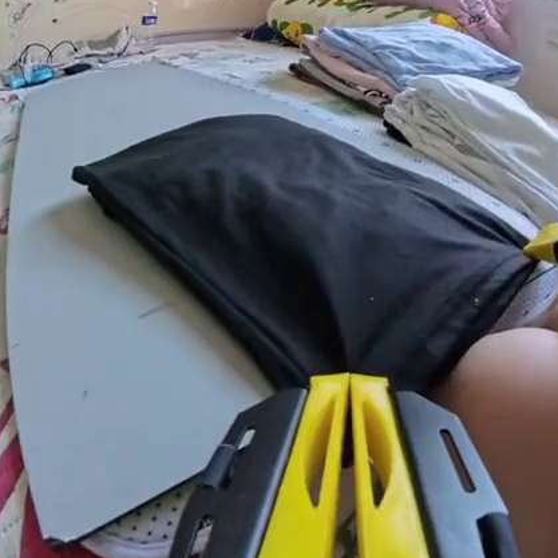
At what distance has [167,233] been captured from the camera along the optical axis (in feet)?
0.985

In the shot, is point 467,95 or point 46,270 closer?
point 46,270

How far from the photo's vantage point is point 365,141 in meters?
0.599

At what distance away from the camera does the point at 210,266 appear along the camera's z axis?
0.879 feet

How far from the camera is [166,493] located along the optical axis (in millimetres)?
156

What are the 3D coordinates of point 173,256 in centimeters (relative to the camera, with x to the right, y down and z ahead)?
(-7.9, -1.9, 28.1)

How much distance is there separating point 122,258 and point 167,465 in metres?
0.192

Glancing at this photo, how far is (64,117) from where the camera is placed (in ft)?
2.567

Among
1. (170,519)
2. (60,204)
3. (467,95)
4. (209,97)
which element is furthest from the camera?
(209,97)

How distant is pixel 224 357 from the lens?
0.736 ft

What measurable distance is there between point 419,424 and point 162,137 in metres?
0.436

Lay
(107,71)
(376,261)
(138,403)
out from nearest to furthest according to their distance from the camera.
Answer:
(138,403), (376,261), (107,71)

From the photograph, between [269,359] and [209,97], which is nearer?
[269,359]

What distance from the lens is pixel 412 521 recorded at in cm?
6.1

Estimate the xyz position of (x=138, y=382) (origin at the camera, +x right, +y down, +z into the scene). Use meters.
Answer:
(-0.085, 0.056, 0.210)

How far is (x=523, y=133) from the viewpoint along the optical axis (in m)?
0.522

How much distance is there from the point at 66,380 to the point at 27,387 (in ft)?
0.096

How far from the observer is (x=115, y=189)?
1.110ft

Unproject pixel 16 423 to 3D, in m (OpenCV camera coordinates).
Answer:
(-0.172, 0.079, 0.198)

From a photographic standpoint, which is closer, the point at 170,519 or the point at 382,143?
the point at 170,519

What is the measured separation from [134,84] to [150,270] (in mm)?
981

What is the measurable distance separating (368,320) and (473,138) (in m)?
0.489

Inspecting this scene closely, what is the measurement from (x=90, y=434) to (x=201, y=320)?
0.334 feet
